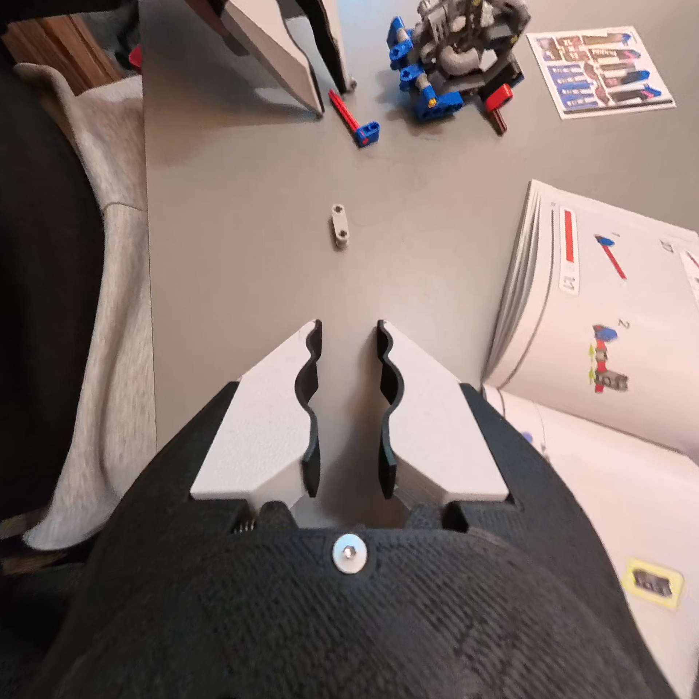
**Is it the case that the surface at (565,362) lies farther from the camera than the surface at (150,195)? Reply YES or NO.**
NO.

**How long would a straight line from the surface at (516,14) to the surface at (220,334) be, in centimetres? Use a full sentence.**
The actual distance between the surface at (516,14) and the surface at (220,334) is close to 24.3 centimetres.

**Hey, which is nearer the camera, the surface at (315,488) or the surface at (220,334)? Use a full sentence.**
The nearer to the camera, of the surface at (315,488) and the surface at (220,334), is the surface at (315,488).

